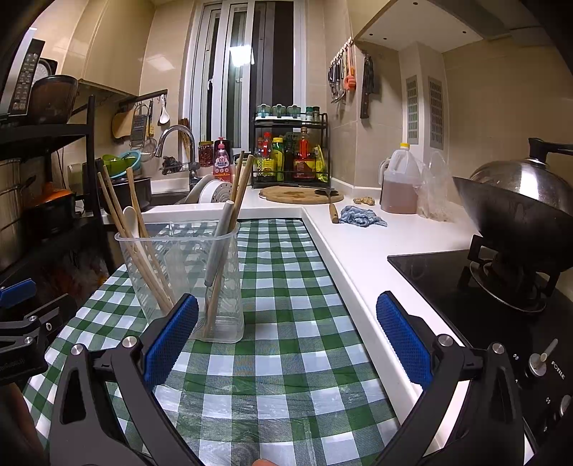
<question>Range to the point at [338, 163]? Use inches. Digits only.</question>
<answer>39.3</answer>
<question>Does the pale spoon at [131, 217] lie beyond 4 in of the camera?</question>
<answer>Yep.</answer>
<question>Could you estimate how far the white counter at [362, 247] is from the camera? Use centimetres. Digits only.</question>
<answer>42.7</answer>
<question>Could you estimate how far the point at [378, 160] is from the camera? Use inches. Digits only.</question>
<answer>31.4</answer>
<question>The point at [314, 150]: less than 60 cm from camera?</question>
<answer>Nope.</answer>
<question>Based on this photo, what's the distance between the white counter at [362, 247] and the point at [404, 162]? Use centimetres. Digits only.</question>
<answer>42.9</answer>
